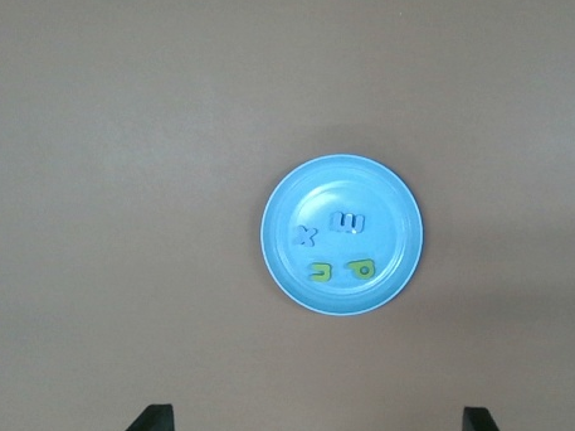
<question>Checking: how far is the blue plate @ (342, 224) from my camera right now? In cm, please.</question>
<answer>61.8 cm</answer>
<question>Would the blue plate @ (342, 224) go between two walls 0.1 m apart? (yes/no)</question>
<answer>No</answer>
